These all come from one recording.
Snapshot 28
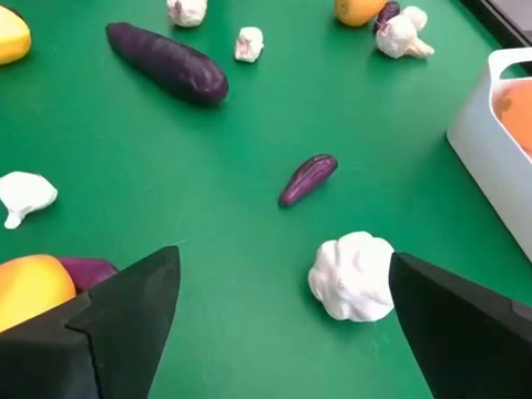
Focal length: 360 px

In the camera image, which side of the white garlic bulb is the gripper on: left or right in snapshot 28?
left

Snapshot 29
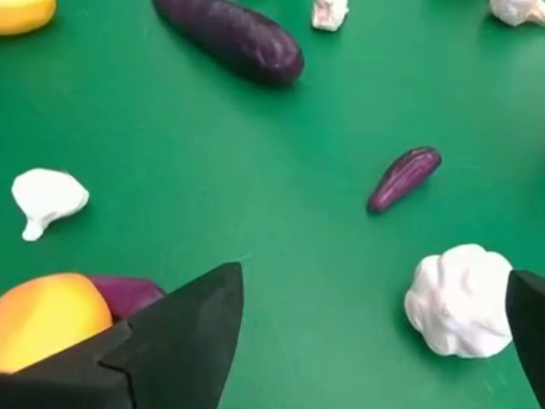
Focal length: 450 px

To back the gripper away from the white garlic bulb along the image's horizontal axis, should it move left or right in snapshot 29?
left

